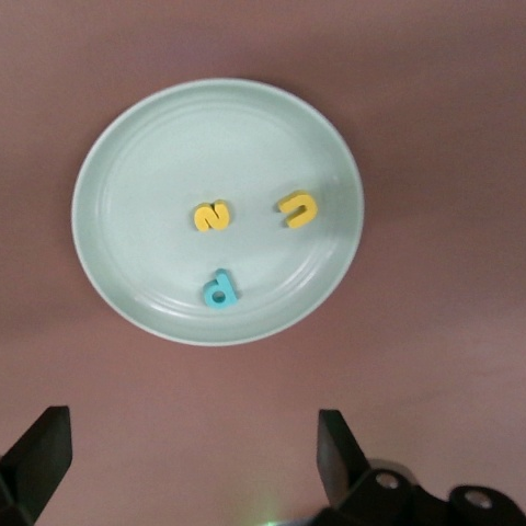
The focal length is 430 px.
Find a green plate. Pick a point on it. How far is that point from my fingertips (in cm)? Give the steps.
Where the fingertips would meet: pixel (198, 419), depth ≈ 16.4 cm
Green plate: pixel (136, 144), depth ≈ 27.6 cm
Ahead = object depth - fingertip depth = 27.6 - 16.4 = 11.2 cm
Right of the fingertips ≈ -4.8 cm
Down from the fingertips ≈ -13.9 cm
Total distance = √(ahead² + right² + down²) = √(11.2² + (-4.8)² + (-13.9)²) = 18.5 cm
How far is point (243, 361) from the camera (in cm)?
38.6
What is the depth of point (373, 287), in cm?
35.5
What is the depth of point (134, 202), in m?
0.297
